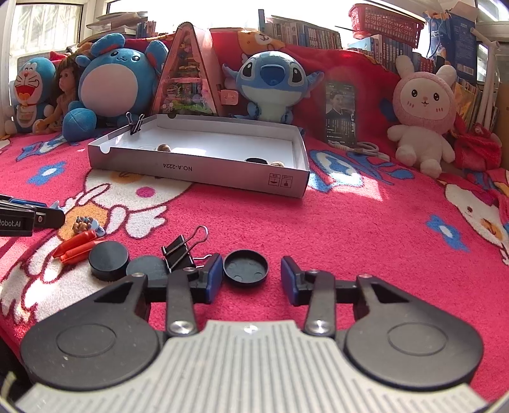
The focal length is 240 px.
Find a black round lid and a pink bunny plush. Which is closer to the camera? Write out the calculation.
Black round lid: pixel (246, 268), depth ≈ 15.5 cm
Pink bunny plush: pixel (423, 118), depth ≈ 40.2 cm
Depths: 15.5 < 40.2
Closer to the camera: black round lid
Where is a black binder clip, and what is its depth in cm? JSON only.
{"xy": [181, 253], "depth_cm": 16.2}
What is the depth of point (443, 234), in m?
0.232
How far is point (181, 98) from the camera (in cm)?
47.6
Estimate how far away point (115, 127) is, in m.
0.481
